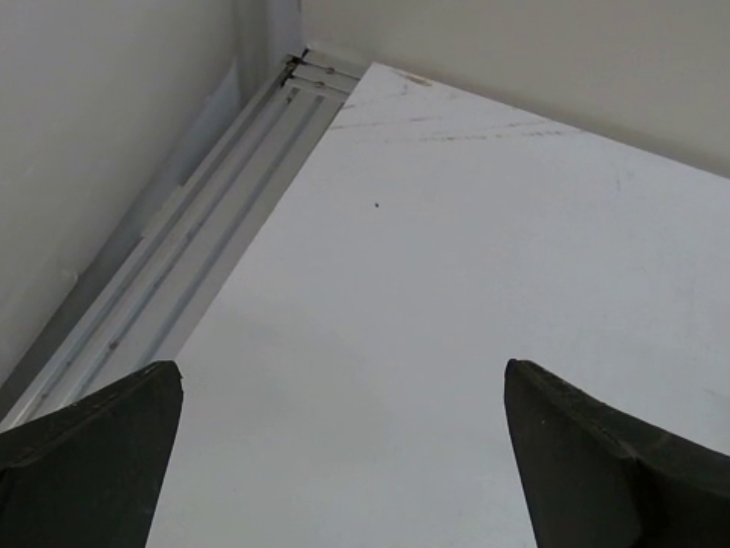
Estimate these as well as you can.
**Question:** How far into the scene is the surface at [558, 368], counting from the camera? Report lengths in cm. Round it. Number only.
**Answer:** 47

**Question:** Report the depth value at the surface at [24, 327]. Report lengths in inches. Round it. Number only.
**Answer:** 19

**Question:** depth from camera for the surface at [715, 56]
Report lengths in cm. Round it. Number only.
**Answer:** 55

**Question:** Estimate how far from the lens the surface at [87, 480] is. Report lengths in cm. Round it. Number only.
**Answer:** 10

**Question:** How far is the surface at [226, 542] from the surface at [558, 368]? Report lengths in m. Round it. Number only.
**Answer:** 0.28

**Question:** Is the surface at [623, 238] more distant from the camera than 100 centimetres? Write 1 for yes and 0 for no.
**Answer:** 0

